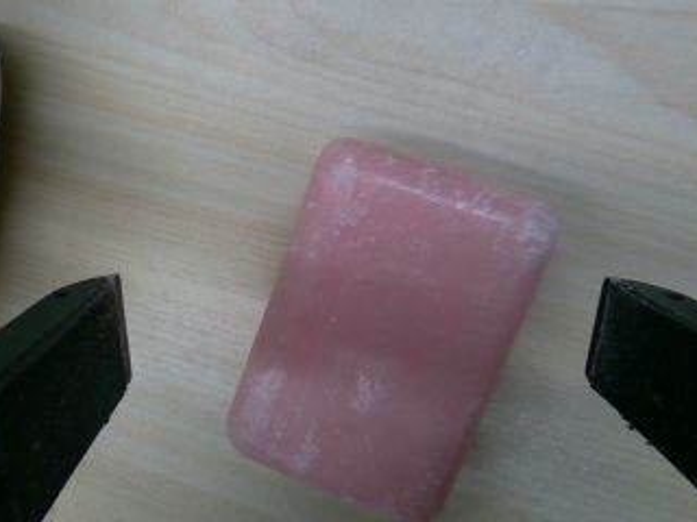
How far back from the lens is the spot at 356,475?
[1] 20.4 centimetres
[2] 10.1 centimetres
[2] 10.1 centimetres
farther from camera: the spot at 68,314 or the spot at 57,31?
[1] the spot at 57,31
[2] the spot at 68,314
[1] the spot at 57,31
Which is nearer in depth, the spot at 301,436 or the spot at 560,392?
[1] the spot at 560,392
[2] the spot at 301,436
[2] the spot at 301,436
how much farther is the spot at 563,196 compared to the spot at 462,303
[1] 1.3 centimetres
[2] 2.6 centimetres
[2] 2.6 centimetres
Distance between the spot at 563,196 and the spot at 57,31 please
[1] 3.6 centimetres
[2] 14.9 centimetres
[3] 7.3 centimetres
[2] 14.9 centimetres
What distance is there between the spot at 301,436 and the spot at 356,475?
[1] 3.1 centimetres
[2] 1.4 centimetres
[2] 1.4 centimetres
